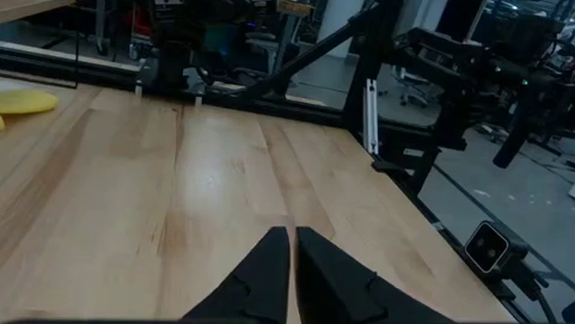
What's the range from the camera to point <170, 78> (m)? Around 0.689 meters.
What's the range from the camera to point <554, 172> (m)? Around 3.847 meters.
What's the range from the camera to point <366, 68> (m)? Around 0.760 meters.
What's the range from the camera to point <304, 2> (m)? Around 2.594 meters.
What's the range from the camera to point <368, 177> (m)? Around 0.604 meters.
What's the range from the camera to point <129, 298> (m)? Around 0.274 meters.
